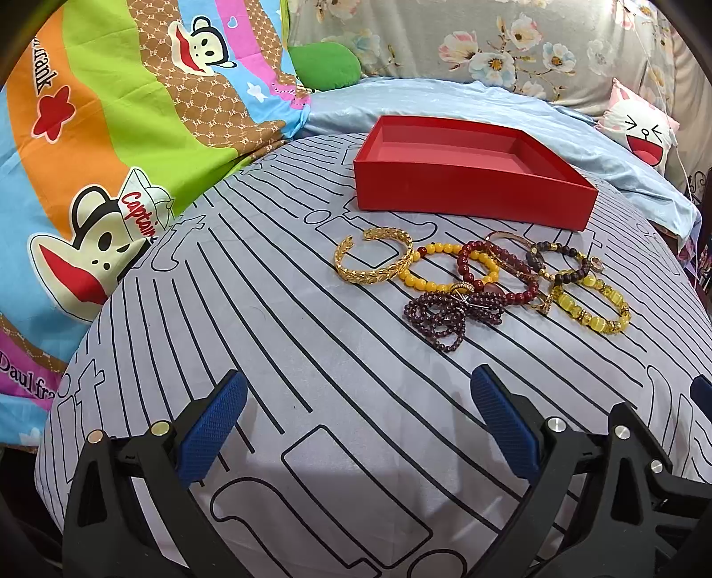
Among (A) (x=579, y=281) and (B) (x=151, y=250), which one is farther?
(B) (x=151, y=250)

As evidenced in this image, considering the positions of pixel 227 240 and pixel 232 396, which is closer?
pixel 232 396

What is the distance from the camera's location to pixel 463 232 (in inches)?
8.54

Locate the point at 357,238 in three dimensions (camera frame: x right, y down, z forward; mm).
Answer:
(1, -41, 222)

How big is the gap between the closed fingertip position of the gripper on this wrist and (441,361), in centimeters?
4.8

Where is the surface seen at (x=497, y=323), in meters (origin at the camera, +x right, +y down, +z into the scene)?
(0.086, 0.021, 0.150)

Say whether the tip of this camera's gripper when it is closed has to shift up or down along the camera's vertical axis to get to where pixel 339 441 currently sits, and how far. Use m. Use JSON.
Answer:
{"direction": "down", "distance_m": 0.037}

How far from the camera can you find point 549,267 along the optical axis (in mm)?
183

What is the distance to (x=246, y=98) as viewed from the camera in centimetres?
42.1

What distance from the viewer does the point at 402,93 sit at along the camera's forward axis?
27.33 inches

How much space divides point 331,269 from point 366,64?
4.177 ft

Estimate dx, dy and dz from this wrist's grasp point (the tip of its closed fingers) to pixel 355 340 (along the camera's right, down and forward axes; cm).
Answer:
(0.0, -0.5, 2.5)

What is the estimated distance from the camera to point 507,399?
81 mm

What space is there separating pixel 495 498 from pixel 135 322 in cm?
26.8

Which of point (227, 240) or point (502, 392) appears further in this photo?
point (227, 240)

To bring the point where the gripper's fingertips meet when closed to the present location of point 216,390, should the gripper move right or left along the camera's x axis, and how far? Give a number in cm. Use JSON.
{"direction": "left", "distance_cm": 5.5}

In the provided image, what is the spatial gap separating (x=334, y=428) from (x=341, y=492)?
0.107 feet

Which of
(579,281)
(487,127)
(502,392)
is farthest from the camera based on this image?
(487,127)

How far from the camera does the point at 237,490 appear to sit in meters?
0.096

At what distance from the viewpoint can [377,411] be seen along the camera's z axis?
0.409 ft

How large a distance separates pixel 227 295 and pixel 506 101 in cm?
109.4

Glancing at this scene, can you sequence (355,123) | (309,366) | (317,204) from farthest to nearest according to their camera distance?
(355,123) > (317,204) > (309,366)

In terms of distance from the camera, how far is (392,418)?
12.1 centimetres

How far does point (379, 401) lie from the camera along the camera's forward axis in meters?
0.128

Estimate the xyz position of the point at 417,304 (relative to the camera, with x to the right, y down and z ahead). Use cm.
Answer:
(3.7, 1.0, 16.5)

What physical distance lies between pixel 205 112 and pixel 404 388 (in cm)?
51.9

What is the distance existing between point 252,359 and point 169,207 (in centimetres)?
28.7
